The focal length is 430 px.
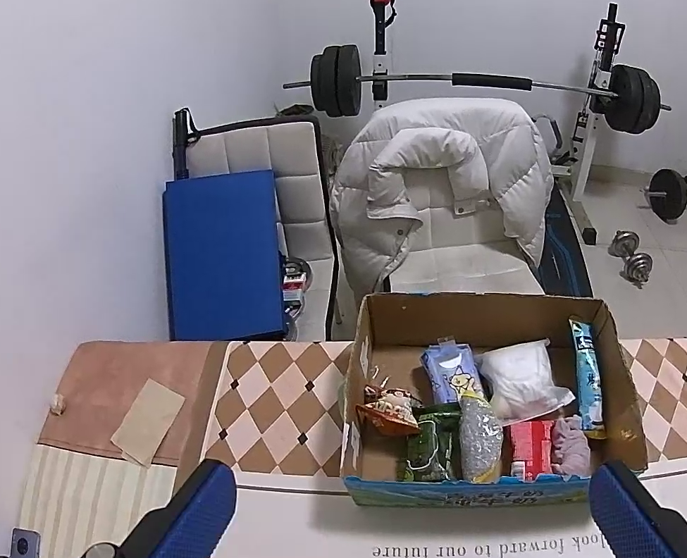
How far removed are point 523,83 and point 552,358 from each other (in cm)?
130.1

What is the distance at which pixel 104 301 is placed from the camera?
761 mm

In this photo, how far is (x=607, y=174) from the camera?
6.335 feet

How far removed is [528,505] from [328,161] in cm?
91.0

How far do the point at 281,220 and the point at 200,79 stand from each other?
1.573 feet

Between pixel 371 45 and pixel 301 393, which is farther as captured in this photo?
pixel 371 45

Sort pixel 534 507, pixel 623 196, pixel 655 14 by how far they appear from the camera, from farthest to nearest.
pixel 623 196
pixel 655 14
pixel 534 507

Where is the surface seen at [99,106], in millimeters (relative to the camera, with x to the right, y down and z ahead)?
(-480, -346, 702)

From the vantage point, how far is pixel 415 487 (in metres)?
0.37

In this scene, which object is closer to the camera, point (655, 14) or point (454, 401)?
point (454, 401)

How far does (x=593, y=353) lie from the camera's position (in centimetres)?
46.5

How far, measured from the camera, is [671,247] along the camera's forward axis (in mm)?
1613

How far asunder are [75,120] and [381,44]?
1.18 meters

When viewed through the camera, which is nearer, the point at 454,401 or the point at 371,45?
the point at 454,401

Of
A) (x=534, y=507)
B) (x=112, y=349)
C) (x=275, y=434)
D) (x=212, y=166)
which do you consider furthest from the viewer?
(x=212, y=166)

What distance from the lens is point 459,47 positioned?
1.64 meters

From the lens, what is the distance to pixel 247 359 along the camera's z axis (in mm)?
612

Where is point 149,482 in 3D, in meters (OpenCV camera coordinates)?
(-0.266, 0.255, 0.487)

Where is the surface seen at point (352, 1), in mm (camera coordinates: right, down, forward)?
(-6, -1165, 1554)

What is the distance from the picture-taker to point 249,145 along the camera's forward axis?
1.00 metres

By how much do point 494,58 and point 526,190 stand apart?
1.03m

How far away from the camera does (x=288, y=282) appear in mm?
1073

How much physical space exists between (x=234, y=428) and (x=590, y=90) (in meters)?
1.67
